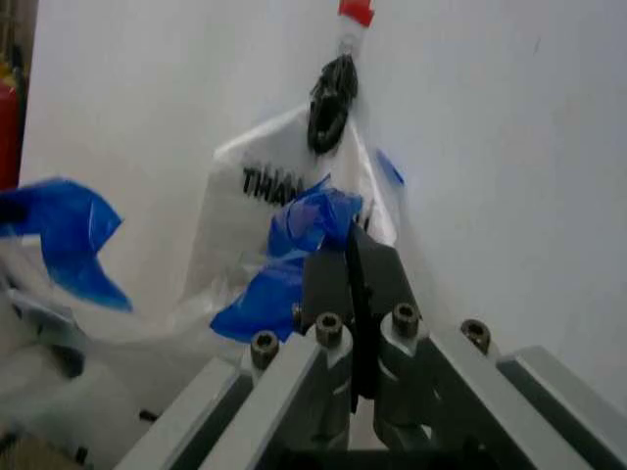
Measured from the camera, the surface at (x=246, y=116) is 58.5 cm away.
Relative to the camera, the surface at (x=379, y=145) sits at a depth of 50.5 cm.
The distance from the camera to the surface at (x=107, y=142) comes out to 70.2 cm.
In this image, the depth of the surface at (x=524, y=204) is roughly 44.0 cm.
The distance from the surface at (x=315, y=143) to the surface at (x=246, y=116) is 15.9 cm.
